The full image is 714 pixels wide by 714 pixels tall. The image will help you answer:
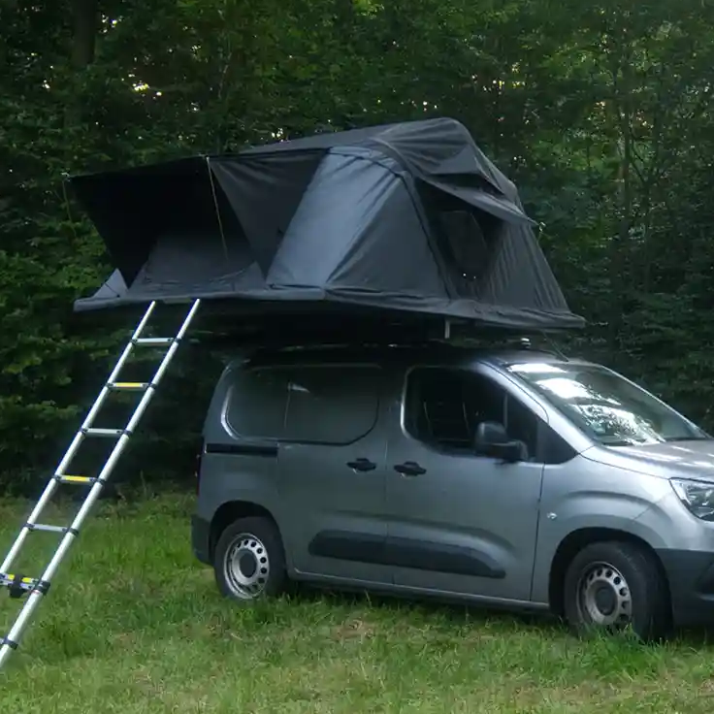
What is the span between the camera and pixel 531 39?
17151 millimetres

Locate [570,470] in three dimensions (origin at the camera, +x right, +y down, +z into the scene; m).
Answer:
(1.32, 0.70, 7.75)

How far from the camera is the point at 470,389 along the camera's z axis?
337 inches

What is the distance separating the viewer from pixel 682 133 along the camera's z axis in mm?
17541

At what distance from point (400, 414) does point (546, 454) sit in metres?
1.24

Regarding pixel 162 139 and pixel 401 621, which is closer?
pixel 401 621

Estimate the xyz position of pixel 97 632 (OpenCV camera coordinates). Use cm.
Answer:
(-166, 176, 820)

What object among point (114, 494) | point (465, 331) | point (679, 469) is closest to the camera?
point (679, 469)

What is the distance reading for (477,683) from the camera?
6.75 meters

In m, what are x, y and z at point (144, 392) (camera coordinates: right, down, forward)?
(-1.41, 0.23, 8.43)

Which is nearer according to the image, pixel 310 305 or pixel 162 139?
pixel 310 305

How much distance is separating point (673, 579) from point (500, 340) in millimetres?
3332

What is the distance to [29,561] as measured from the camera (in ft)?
37.7

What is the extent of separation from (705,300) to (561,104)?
134 inches

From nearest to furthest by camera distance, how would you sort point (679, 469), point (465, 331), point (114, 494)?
1. point (679, 469)
2. point (465, 331)
3. point (114, 494)

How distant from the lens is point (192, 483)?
1673 centimetres

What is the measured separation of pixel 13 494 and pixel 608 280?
852 cm

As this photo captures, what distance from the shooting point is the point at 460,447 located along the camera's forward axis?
27.6ft

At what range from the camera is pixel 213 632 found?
823 centimetres

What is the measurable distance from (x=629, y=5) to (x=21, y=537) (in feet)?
41.0

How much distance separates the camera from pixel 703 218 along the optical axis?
17.4 meters

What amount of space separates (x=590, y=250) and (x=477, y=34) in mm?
3424

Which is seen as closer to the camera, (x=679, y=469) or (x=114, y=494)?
(x=679, y=469)
